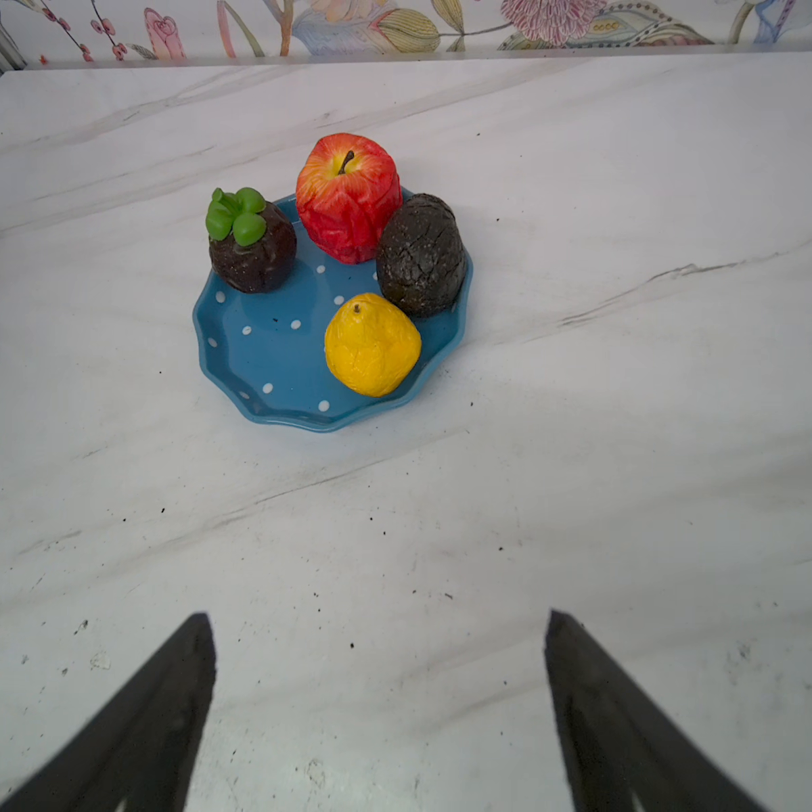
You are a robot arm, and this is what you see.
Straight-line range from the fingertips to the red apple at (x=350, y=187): 0.253m.
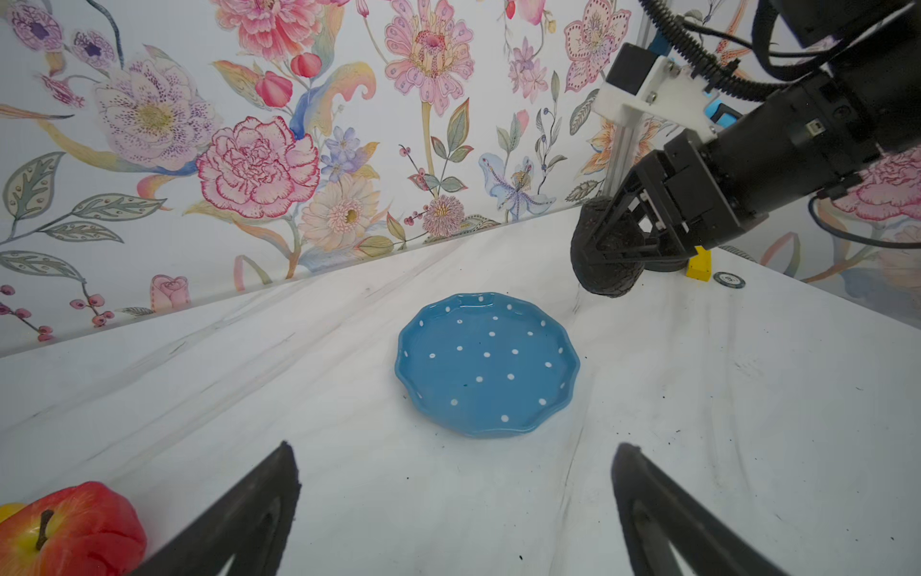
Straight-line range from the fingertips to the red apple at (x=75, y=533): 0.256m.
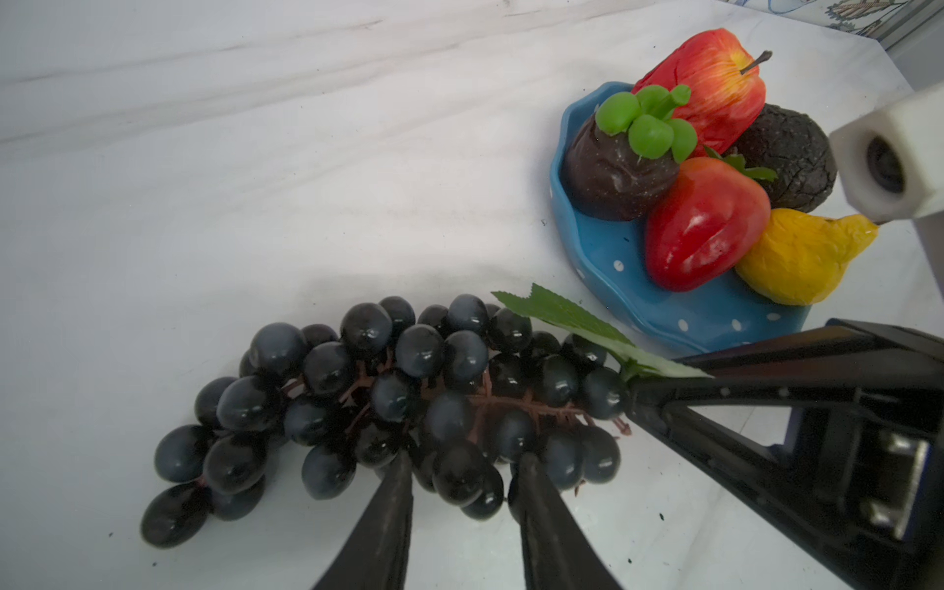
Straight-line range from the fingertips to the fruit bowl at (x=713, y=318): 0.195m.
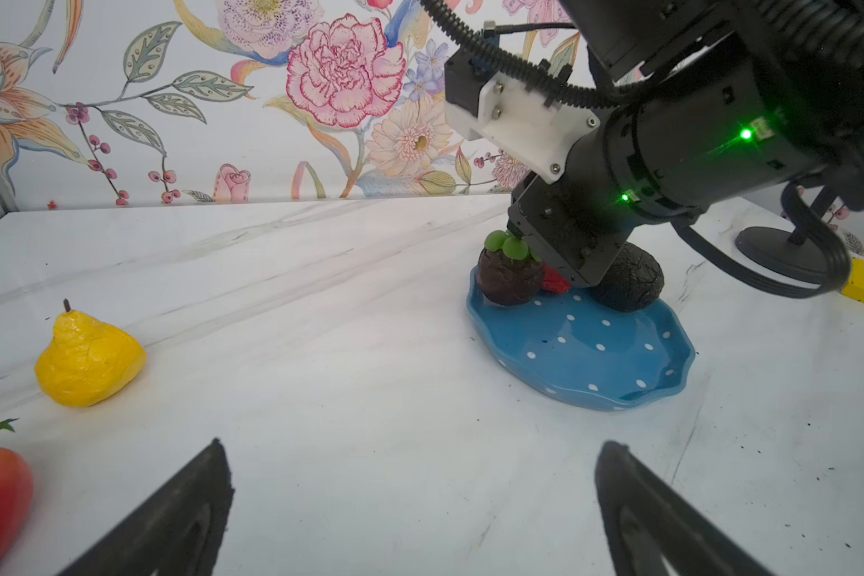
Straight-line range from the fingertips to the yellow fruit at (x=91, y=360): 0.253m.
